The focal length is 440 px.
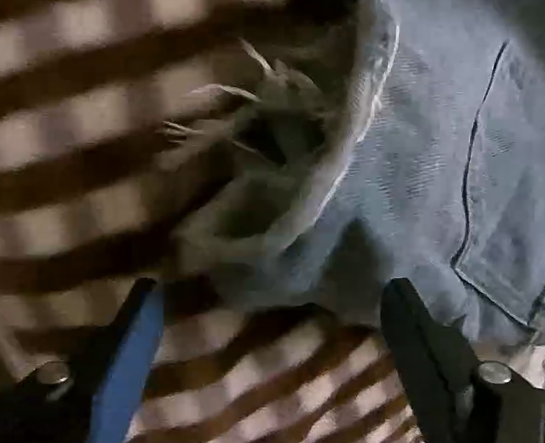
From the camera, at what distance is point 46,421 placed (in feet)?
0.21

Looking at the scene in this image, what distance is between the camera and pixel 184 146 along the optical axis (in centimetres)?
12.9

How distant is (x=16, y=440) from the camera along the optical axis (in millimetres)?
60

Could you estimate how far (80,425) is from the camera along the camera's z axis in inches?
2.52
